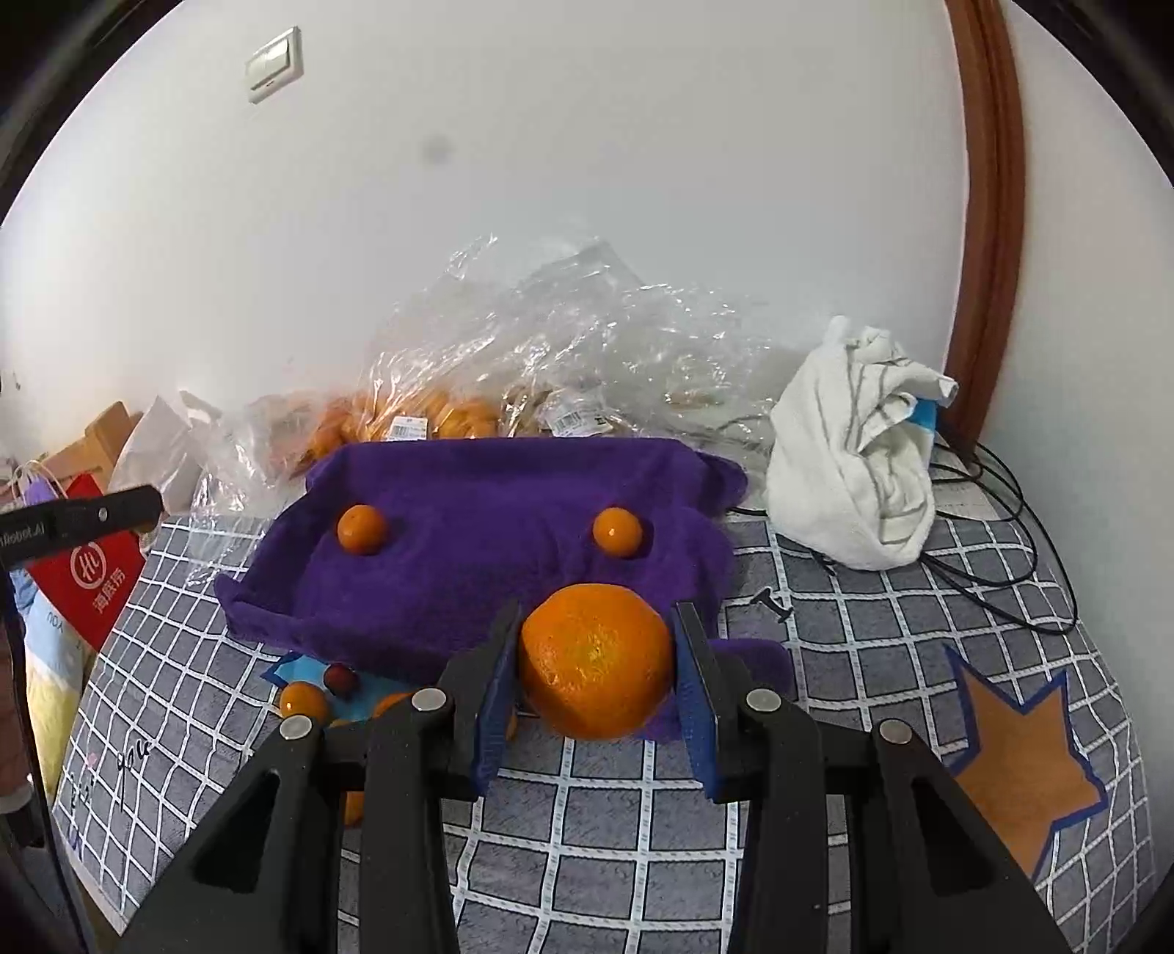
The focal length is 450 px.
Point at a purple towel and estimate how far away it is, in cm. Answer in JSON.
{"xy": [491, 521], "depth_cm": 35.1}
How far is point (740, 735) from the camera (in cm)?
7.2
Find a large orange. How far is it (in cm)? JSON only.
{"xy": [593, 650], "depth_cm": 9.8}
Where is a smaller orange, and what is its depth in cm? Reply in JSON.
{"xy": [617, 531], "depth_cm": 29.9}
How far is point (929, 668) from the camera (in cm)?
20.9
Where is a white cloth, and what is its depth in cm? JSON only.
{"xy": [850, 492], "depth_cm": 25.5}
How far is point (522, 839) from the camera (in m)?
0.177
